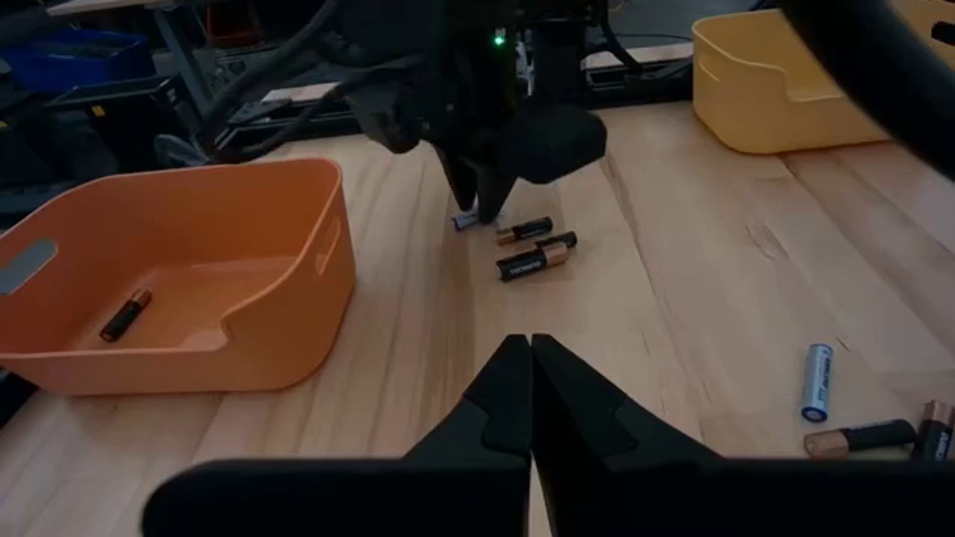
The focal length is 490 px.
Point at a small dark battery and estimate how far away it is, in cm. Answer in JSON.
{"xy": [830, 445], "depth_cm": 20.7}
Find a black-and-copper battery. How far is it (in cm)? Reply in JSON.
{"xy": [114, 328], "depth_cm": 31.7}
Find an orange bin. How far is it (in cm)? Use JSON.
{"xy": [217, 236], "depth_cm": 36.3}
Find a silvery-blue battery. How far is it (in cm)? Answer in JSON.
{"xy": [821, 351], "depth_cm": 24.3}
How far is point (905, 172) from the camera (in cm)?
36.3
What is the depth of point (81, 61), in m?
2.480
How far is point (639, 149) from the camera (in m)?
0.437
